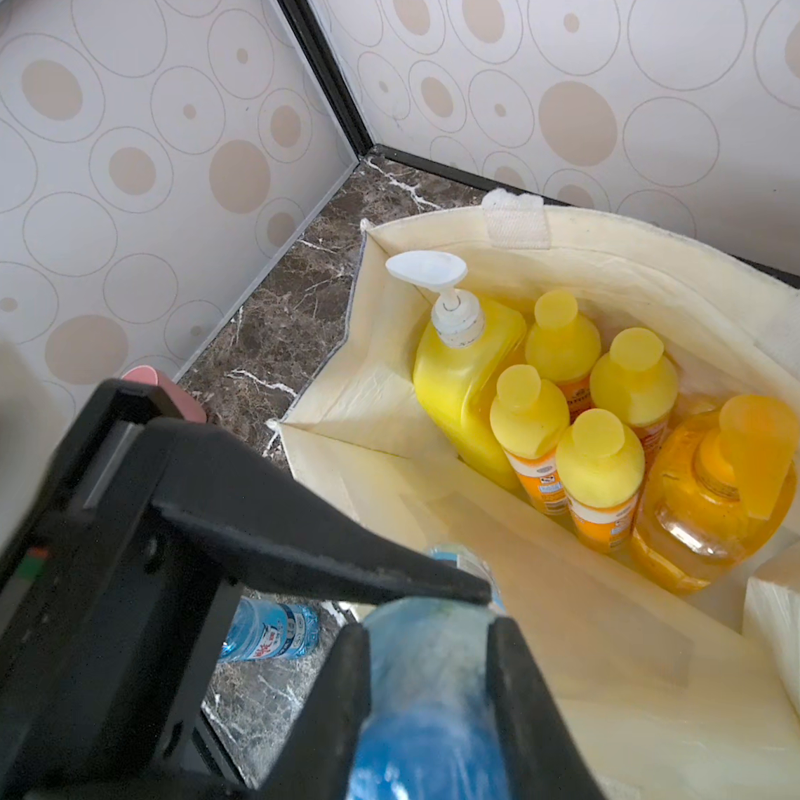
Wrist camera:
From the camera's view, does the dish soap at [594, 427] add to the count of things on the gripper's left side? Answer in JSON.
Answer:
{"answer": "no"}
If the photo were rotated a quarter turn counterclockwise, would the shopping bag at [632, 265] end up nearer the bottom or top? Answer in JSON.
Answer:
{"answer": "top"}
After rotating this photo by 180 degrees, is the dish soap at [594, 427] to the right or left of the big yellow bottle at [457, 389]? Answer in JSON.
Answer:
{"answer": "left"}
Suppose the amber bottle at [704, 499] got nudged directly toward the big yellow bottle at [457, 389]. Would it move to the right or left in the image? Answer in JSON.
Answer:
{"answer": "left"}
